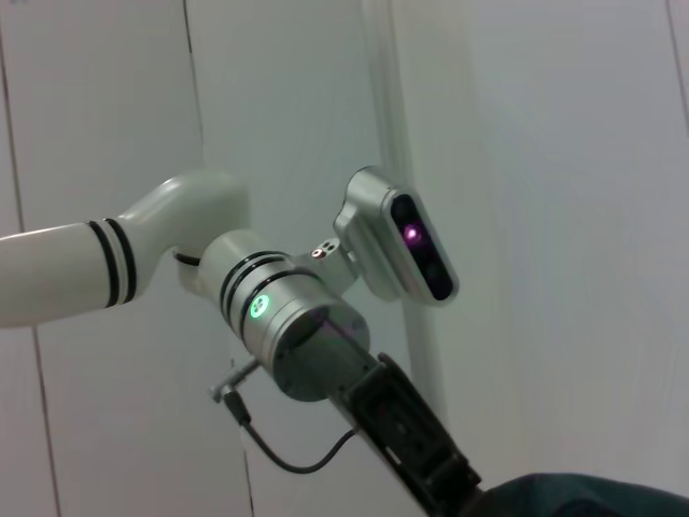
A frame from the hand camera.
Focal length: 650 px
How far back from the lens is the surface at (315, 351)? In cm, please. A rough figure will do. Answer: Estimated at 33 centimeters.
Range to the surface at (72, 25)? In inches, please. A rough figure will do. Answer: Approximately 48 inches.
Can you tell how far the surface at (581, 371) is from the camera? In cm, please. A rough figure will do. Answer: Close to 68 centimeters.
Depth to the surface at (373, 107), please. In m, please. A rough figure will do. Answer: I'd say 1.18 meters.
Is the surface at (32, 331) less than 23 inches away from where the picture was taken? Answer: Nope.
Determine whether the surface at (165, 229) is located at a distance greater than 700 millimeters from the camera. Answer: Nope.
